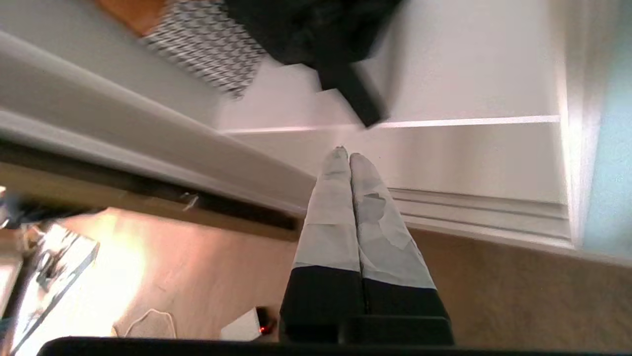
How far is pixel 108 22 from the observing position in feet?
1.948

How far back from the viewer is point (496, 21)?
0.394 m

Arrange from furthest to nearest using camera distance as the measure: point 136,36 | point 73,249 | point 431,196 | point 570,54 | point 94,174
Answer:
point 73,249 → point 431,196 → point 94,174 → point 136,36 → point 570,54

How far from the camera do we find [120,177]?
0.789 m

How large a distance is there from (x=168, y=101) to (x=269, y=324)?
2.793 feet

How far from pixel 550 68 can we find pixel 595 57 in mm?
37

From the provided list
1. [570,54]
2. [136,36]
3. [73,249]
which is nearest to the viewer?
[570,54]

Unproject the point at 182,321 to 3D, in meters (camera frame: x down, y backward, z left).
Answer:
(0.656, -1.452, 0.612)

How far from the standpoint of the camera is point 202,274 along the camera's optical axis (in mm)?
1471

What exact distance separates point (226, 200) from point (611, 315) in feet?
3.166

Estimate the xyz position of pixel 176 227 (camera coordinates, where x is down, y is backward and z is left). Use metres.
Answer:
(0.269, -1.737, 0.765)

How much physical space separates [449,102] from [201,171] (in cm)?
61.5

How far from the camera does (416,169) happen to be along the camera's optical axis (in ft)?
3.020

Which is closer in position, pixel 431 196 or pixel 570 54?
pixel 570 54

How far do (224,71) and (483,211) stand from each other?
2.276 ft

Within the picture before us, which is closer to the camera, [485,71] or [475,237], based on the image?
[485,71]

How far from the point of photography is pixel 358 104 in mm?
425

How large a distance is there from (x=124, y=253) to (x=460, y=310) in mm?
2016

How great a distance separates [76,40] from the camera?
0.570 metres

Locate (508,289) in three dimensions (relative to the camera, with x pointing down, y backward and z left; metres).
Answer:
(0.267, -0.762, -0.466)

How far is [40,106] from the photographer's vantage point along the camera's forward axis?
0.564 metres

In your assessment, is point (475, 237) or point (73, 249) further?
point (73, 249)

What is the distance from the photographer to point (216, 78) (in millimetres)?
698
